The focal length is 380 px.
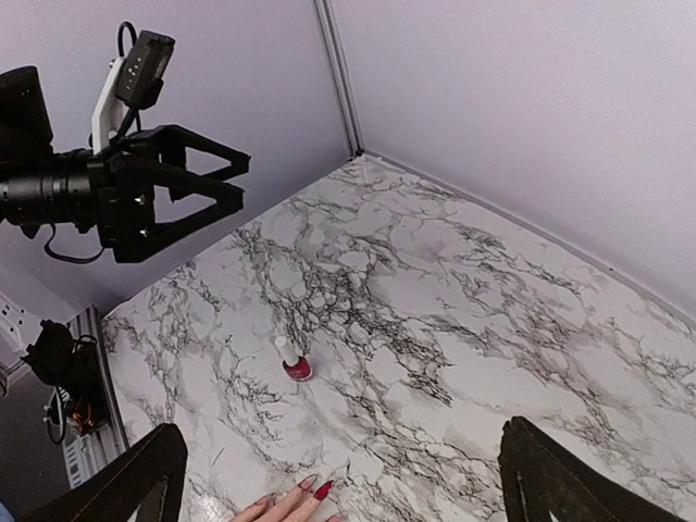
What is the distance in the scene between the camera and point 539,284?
49.5 cm

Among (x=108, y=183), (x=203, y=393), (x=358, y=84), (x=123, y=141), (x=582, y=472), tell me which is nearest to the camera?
(x=582, y=472)

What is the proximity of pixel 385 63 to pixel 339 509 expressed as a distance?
75.4 cm

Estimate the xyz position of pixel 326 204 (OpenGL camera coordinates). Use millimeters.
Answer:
(-24, 107, -755)

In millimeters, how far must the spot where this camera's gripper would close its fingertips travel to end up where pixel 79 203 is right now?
246

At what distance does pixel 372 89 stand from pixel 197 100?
37.4cm

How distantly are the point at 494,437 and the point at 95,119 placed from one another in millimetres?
473

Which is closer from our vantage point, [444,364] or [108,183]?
[108,183]

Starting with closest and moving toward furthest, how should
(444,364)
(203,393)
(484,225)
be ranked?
(444,364) < (203,393) < (484,225)

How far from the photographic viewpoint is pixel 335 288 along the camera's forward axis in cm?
58.1

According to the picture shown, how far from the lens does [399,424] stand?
403mm

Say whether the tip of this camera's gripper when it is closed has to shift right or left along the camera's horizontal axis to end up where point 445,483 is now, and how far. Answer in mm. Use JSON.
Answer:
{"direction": "right", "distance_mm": 112}

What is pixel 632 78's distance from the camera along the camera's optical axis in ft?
1.071

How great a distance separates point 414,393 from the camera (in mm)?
428

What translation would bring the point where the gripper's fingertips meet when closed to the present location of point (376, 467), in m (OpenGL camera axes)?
(0.041, -0.179, -0.278)

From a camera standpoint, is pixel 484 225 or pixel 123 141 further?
pixel 484 225

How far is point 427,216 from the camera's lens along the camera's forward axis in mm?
658

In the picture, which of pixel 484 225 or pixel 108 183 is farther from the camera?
pixel 484 225

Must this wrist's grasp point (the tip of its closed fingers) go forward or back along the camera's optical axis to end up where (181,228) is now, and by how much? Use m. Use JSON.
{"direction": "forward", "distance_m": 0.124}

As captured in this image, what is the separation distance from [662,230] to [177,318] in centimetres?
78.0

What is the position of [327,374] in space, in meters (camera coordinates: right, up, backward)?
(-0.014, -0.151, -0.473)

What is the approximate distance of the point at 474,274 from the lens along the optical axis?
1.771 ft

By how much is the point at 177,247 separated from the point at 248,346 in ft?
1.060

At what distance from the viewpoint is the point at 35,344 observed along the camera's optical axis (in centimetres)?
41.8

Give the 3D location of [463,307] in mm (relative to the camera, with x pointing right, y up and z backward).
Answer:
(174, -68, -501)

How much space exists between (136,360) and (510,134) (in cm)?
73.0

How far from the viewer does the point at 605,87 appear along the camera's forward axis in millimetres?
367
